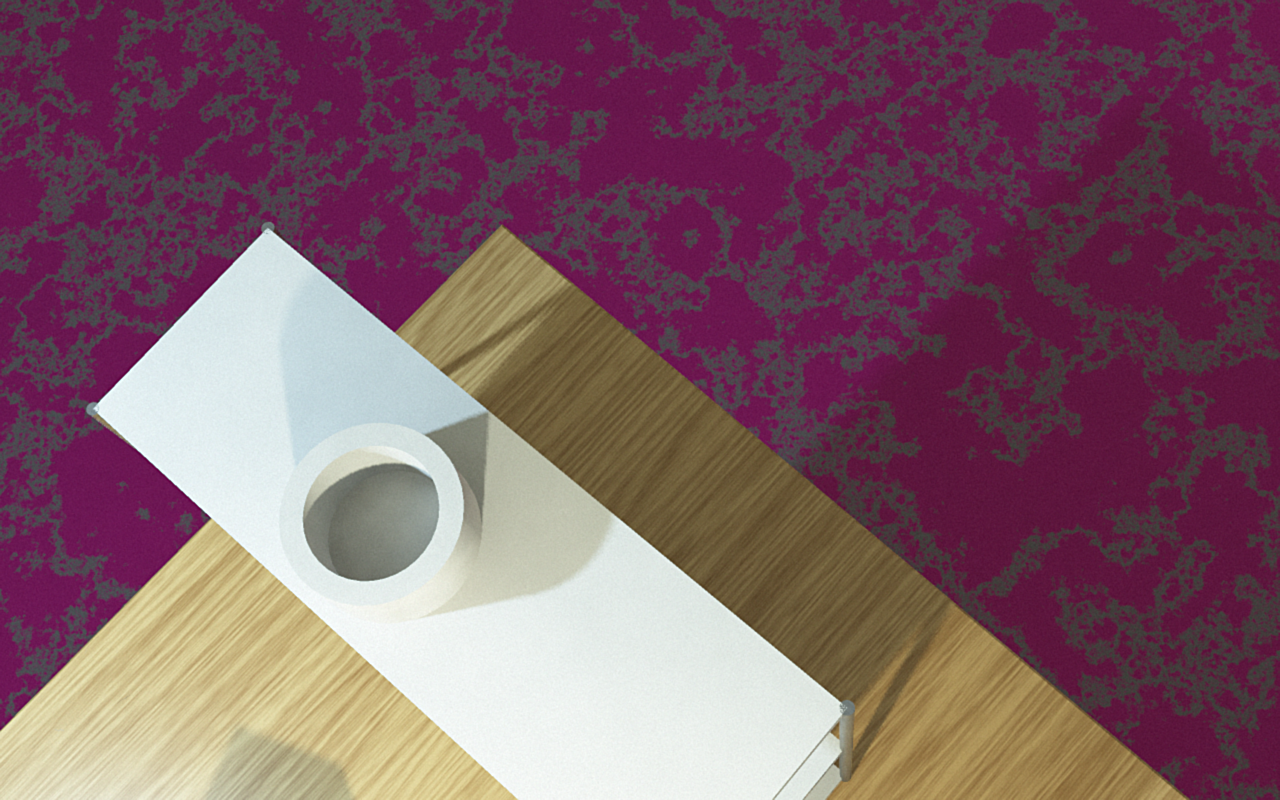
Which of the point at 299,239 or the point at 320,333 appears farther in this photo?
the point at 299,239

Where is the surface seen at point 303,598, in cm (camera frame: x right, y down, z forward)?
(-19.0, 11.2, 93.6)

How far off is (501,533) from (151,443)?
220mm

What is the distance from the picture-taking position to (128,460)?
2360mm

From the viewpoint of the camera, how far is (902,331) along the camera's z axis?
2290 mm

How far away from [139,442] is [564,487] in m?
0.257

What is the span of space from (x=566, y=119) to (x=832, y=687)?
1417 millimetres

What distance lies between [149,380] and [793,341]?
1408mm

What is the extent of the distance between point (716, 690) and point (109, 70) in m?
2.010

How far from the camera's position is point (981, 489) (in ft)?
7.234

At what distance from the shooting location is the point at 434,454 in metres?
0.904

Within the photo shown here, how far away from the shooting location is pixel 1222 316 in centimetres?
224.5

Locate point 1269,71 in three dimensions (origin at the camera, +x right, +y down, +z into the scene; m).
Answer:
(0.895, -0.467, 2.354)

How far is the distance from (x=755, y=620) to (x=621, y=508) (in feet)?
0.443

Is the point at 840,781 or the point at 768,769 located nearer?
the point at 768,769

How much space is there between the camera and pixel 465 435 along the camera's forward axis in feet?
3.141

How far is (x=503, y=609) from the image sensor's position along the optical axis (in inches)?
36.27

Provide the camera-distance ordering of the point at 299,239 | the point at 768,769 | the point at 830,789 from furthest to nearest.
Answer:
1. the point at 299,239
2. the point at 830,789
3. the point at 768,769

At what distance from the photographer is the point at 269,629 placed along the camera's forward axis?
1.276 m

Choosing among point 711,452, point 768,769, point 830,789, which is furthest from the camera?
point 711,452

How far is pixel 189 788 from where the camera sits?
1242 mm

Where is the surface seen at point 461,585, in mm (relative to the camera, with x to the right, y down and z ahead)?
(-100, 104, 927)

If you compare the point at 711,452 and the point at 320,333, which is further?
the point at 711,452
